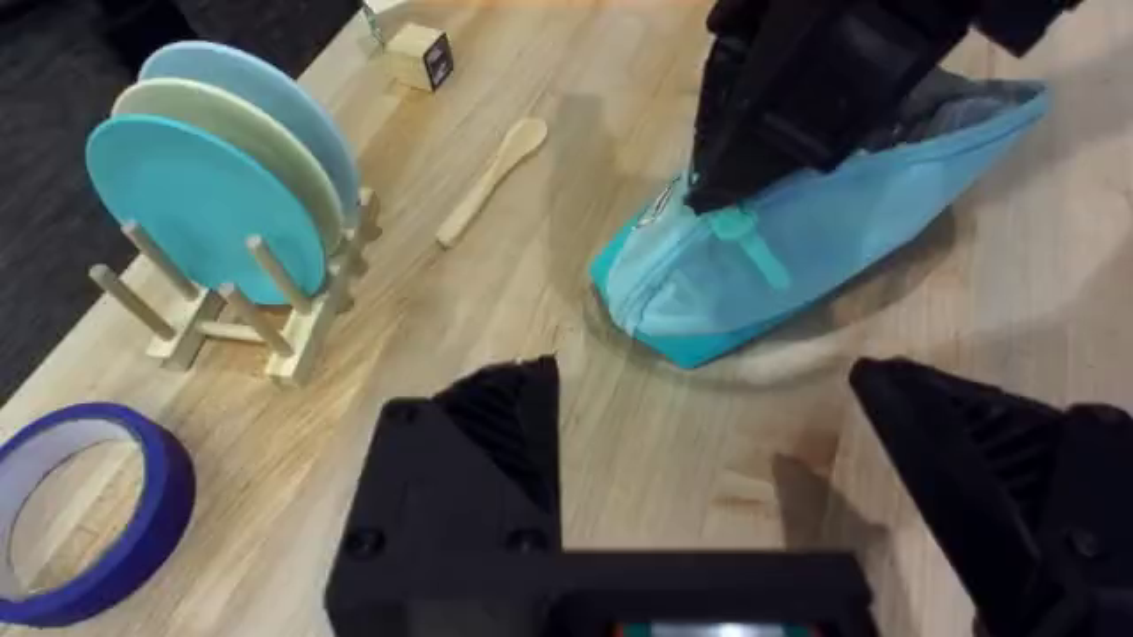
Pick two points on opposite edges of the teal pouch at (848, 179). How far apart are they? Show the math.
Real size ≈ 22.8 cm
Opposite edges: (611, 319), (1015, 81)
Apparent size = √((1015 − 611)² + (319 − 81)²) = 469 px
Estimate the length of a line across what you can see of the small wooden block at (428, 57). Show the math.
Real size ≈ 4.2 cm
Opposite edges: (390, 57), (452, 57)
Apparent size = 452 − 390 = 62 px
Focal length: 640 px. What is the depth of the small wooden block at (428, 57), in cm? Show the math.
Depth = focal length × real size ÷ apparent size = 640 × 4.2 ÷ 62 = 43.4 cm
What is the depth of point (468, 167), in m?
0.41
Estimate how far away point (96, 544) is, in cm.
29.8
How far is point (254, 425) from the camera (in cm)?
32.4
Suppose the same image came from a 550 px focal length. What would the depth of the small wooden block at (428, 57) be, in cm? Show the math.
Depth = focal length × real size ÷ apparent size = 550 × 4.2 ÷ 62 = 37.3 cm
